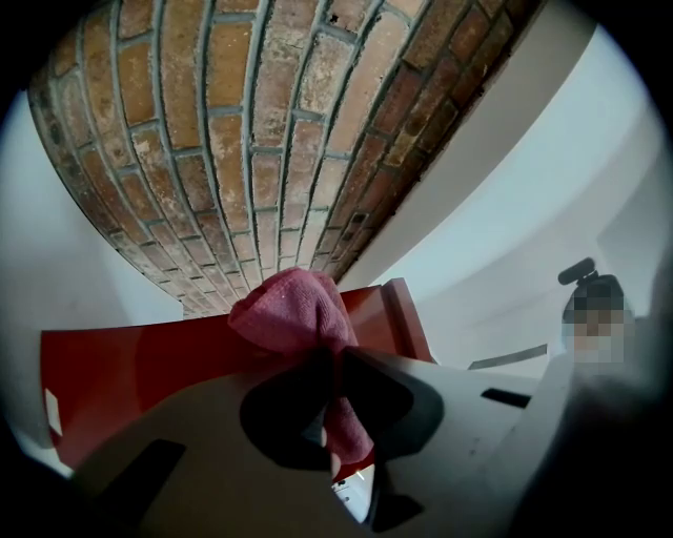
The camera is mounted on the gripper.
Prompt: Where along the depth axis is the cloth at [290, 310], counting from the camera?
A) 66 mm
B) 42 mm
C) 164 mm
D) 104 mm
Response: D

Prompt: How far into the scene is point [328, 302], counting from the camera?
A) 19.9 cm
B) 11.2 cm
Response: B

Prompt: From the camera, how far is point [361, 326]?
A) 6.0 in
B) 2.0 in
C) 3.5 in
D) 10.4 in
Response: A

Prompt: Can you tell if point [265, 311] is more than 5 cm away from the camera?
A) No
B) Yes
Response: B

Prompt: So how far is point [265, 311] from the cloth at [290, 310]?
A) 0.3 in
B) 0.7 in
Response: B

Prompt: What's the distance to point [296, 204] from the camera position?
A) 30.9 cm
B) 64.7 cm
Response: A

